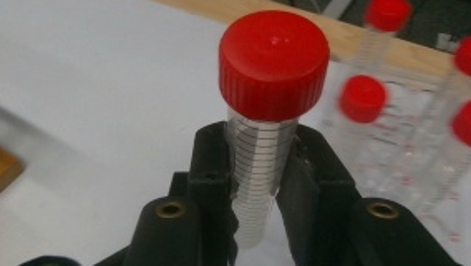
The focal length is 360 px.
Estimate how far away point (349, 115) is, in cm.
16.2
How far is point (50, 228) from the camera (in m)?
0.258
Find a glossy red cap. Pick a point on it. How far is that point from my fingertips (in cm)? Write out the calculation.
Where the fingertips would meet: at (248, 155), depth ≈ 11.2 cm
Glossy red cap: at (364, 97), depth ≈ 15.7 cm
Forward = object depth − fingertip depth = 15.7 − 11.2 = 4.5 cm
Right of the fingertips ≈ 5.4 cm
Down from the fingertips ≈ -2.3 cm
Straight-line distance = √(forward² + right² + down²) = √(4.5² + 5.4² + (-2.3)²) = 7.4 cm
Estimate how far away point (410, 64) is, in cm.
38.6
